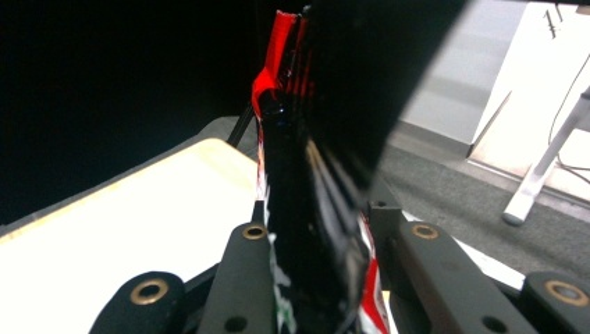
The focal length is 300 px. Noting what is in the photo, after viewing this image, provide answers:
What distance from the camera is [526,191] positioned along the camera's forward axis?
1.195 meters

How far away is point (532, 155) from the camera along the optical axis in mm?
1409

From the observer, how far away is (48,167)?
73.5 centimetres

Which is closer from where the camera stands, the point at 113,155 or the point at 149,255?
the point at 149,255

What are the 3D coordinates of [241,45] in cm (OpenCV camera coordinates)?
(-19.8, -45.3, 112.5)

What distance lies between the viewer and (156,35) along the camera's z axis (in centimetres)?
84.7

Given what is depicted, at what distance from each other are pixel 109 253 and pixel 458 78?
4.721 feet

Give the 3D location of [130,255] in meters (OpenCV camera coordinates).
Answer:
(-0.168, 0.091, 0.307)

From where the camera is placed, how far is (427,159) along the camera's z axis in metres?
1.408

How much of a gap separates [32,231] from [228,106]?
0.921m

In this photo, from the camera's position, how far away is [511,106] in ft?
5.755

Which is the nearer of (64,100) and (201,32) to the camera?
(64,100)

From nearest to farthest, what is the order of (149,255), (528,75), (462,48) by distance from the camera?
(149,255), (462,48), (528,75)

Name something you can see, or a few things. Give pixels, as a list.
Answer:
- bag (299, 174)

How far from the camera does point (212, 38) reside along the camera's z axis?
1.009 meters

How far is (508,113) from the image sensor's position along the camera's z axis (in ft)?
5.559

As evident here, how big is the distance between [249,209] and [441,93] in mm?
1318

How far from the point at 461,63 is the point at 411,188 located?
0.577m
